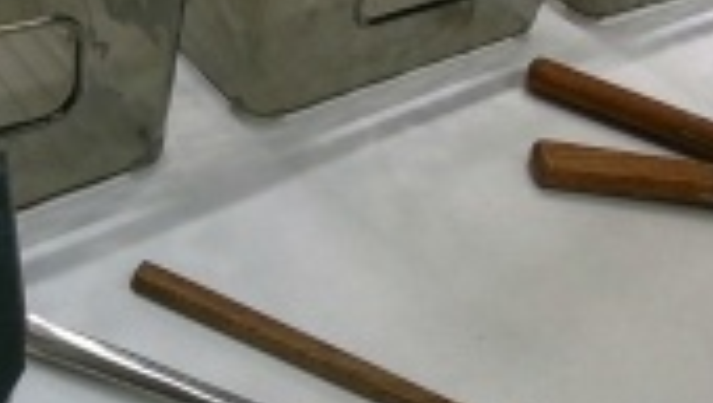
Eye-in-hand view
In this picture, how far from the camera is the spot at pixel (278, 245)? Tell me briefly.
Roughly 0.257 m from the viewpoint.
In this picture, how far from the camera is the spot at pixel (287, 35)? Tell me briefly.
Roughly 0.271 m from the viewpoint.
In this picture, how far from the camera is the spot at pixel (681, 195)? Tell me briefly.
Roughly 0.309 m from the viewpoint.
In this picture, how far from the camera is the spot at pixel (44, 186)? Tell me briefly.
Roughly 0.241 m from the viewpoint.
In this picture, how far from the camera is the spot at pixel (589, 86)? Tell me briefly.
Roughly 0.339 m from the viewpoint.
